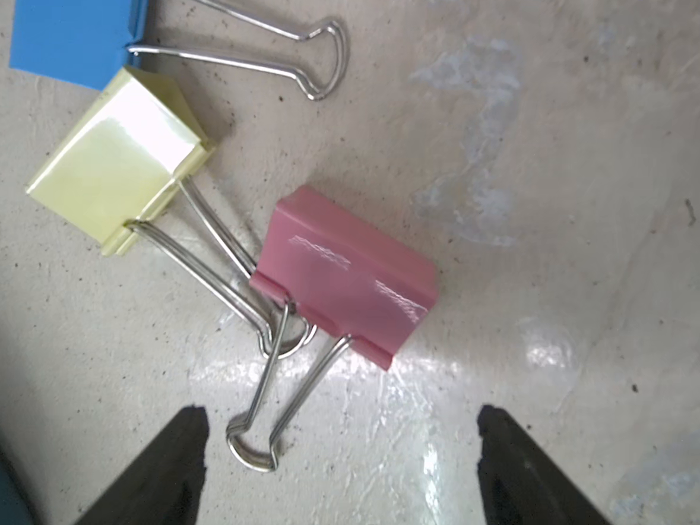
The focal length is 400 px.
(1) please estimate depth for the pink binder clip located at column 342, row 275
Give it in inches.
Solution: 4.6 inches
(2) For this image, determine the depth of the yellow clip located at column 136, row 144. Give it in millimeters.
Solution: 123 millimeters
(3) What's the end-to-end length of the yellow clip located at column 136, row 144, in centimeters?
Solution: 5.3 centimeters
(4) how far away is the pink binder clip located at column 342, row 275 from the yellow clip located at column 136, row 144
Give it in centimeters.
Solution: 7.4 centimeters
